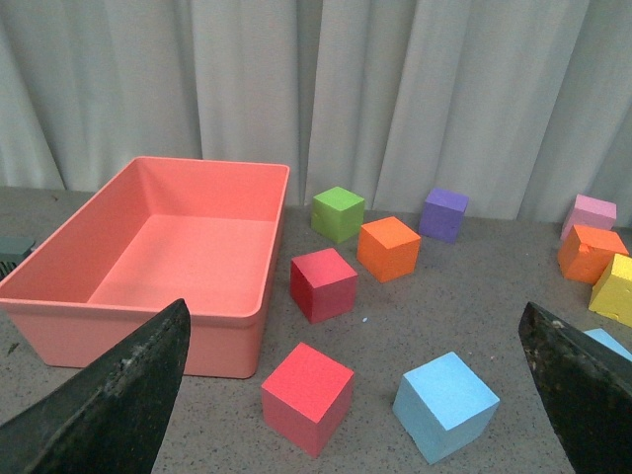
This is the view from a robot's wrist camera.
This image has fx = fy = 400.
Question: Give the depth of the point at (168,33) relative to the camera. Use cm.
Answer: About 59.4 cm

Question: Need depth of the point at (497,238) from the camera. Use cm.
Answer: About 66.4 cm

Question: Could you figure out which of the point at (203,39) and the point at (321,439) is farther away?
Answer: The point at (203,39)

Question: is the point at (392,126) further away than 36 cm from cam
Answer: Yes

Question: what is distance of the point at (577,104) to the camera
Use cm.
Answer: About 61.7 cm

Question: Compute the depth of the point at (128,356) in camera coordinates. Use cm.
Answer: About 7.6 cm

Question: How far is the point at (128,356) from the point at (497,238) in cm?
Answer: About 68.2 cm

Question: What's the as-the-crow-flies distance from the point at (321,439) to the point at (392,126) in cm?
Answer: About 48.2 cm

